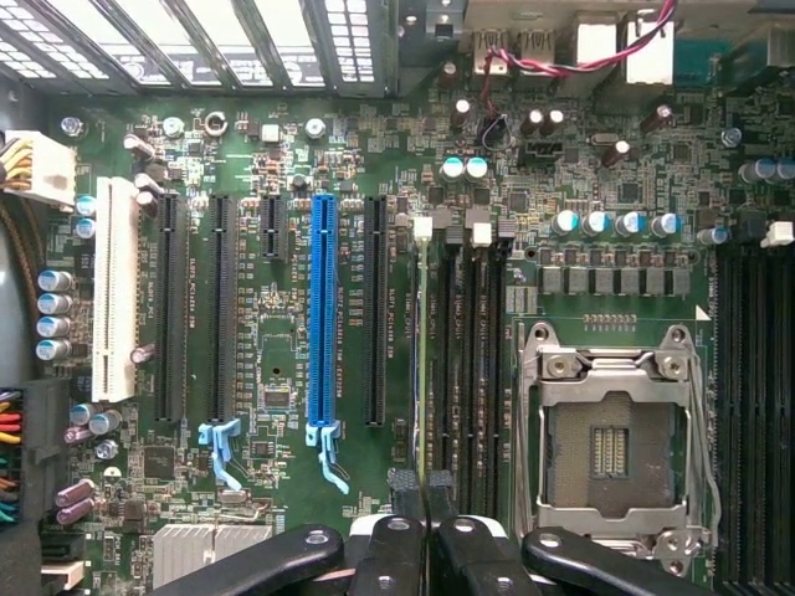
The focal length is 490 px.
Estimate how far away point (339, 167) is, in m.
0.203
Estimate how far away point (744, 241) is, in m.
0.190
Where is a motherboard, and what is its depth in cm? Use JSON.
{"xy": [321, 297], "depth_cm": 19.5}
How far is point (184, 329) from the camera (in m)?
0.200
